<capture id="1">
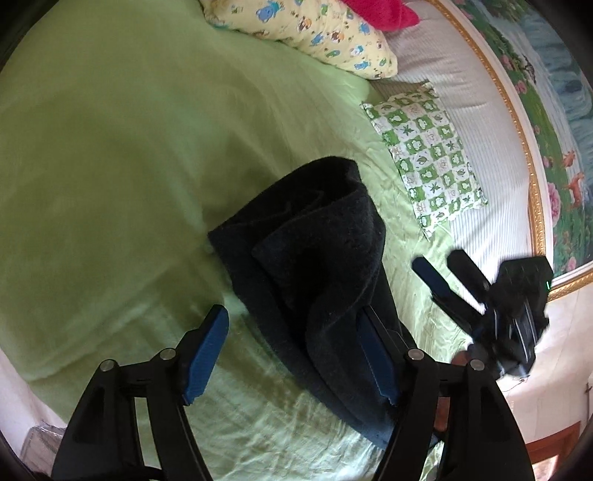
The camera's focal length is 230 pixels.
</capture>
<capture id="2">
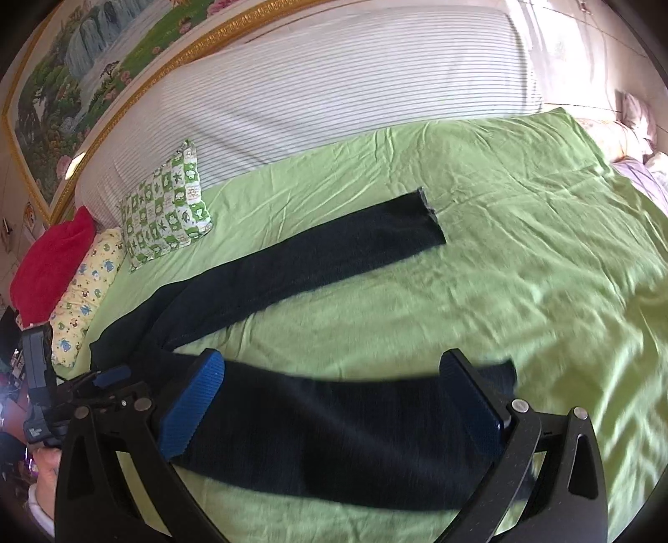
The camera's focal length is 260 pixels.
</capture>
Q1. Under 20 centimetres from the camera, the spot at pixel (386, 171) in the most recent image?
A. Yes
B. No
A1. B

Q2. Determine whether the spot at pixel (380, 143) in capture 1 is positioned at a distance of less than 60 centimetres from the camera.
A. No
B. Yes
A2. B

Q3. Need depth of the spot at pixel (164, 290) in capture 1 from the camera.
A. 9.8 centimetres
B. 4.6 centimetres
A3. A

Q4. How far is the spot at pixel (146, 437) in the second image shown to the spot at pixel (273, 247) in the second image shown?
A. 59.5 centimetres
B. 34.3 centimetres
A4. B

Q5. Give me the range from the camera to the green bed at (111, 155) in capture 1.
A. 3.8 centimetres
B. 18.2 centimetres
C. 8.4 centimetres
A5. C

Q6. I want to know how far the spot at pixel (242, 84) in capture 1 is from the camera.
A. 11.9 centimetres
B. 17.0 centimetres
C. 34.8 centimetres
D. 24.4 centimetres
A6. B

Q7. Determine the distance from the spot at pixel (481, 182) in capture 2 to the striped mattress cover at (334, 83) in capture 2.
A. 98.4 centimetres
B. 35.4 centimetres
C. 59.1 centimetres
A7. B

